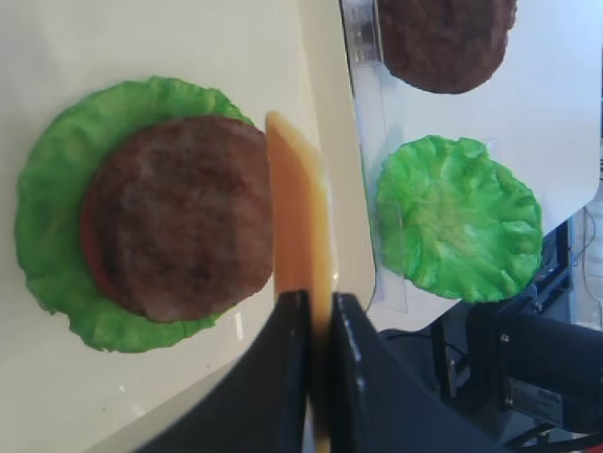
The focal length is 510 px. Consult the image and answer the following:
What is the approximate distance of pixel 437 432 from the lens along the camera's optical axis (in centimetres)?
6.7

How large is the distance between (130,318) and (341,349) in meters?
0.155

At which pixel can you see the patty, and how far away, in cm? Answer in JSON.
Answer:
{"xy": [179, 220], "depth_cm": 21.0}

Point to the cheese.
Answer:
(301, 213)

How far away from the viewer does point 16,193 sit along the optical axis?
8.22 inches

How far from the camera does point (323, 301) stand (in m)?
0.104

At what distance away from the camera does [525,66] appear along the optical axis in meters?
0.484

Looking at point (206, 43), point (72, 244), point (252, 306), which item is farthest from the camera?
point (252, 306)

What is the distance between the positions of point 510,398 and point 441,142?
0.319 metres

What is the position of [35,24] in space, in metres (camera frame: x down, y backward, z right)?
(-0.080, -0.204, -0.106)

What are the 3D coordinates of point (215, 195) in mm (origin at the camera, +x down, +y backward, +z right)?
(-13, -219, -37)

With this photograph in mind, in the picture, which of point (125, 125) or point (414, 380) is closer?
point (414, 380)

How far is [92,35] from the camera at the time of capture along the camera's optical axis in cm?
21.8

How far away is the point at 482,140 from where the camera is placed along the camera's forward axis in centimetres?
45.0

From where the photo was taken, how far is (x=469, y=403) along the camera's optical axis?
0.515 m

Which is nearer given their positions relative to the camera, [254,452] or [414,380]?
[254,452]

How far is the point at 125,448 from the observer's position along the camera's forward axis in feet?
0.822

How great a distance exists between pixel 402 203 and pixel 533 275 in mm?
93

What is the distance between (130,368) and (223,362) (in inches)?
2.09
